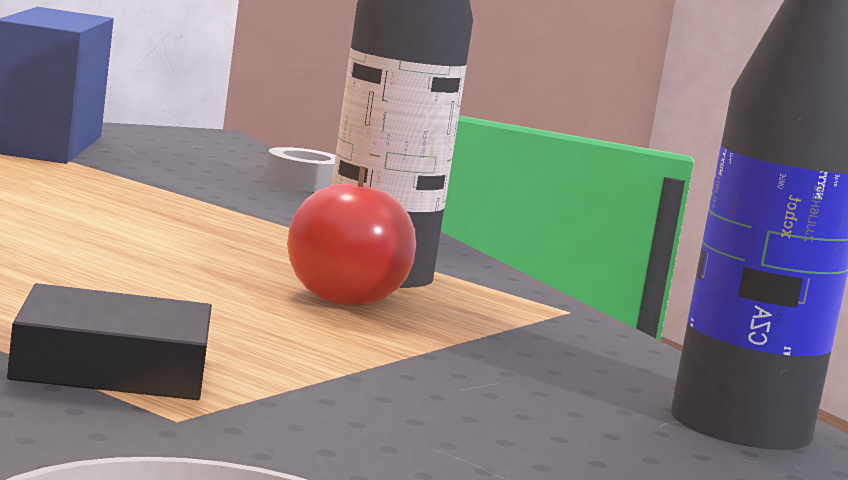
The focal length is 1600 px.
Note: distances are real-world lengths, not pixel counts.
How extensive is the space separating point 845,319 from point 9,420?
145.04 inches

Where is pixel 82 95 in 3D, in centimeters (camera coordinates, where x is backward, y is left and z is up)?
(-102.0, 21.8, 9.2)

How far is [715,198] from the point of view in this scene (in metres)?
0.651

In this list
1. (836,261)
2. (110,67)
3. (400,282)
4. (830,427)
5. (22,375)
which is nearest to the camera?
(22,375)

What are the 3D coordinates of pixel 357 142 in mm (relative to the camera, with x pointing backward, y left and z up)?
(-806, 34, 49)

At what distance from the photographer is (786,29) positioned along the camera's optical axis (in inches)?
24.78

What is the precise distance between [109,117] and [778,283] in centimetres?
72.0

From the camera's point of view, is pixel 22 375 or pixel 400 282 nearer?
pixel 22 375

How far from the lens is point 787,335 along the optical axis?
63.7 cm

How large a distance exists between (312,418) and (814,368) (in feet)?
0.674

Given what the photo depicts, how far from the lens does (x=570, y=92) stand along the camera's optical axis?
4.427m

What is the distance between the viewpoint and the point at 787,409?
646 millimetres

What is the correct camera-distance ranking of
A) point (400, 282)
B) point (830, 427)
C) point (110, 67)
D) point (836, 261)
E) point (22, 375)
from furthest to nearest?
point (110, 67) → point (400, 282) → point (830, 427) → point (836, 261) → point (22, 375)

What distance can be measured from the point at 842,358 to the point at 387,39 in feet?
11.301

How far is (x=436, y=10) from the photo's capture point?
78.9 cm

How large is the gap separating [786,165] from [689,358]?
92 mm

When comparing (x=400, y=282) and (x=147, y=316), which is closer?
(x=147, y=316)

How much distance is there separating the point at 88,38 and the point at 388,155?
30.0cm

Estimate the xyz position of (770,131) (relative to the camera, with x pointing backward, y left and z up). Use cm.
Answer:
(-62.5, -13.5, 4.2)

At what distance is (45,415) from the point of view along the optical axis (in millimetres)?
563

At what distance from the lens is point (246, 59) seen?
3854 millimetres

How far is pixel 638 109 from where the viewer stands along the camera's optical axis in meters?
4.579
